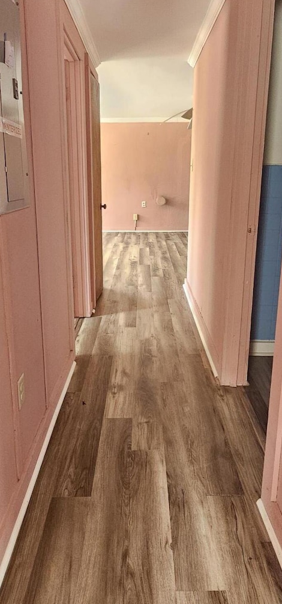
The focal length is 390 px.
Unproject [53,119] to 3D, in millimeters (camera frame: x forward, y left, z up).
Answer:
(1956, 452, 946)

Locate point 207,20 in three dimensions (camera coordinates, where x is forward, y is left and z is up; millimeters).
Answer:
(2525, -462, 1947)

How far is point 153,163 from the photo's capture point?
7444mm

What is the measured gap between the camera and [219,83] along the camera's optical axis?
7.63 feet

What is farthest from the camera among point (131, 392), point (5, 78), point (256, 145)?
point (131, 392)

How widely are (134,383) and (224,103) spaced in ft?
5.72

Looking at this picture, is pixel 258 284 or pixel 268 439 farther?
pixel 258 284

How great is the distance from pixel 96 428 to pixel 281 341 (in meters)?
1.09

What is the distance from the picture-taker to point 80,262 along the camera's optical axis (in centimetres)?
320

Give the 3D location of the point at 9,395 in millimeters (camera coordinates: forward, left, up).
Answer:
(1399, 454, -319)

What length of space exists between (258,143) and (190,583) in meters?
1.86

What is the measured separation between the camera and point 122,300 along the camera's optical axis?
3.86 metres

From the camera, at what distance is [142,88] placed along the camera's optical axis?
4.97 metres

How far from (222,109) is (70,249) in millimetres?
1275

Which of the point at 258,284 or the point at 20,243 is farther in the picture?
the point at 258,284

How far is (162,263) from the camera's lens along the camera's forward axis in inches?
210

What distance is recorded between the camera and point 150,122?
7.22 m

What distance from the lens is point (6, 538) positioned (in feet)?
4.42

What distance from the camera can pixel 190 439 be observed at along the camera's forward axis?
192 centimetres

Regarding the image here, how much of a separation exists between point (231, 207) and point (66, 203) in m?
0.98

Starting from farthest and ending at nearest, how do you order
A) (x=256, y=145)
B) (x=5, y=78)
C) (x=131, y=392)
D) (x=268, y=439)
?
1. (x=131, y=392)
2. (x=256, y=145)
3. (x=268, y=439)
4. (x=5, y=78)

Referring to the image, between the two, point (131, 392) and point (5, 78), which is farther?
point (131, 392)

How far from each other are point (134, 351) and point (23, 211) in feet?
5.05
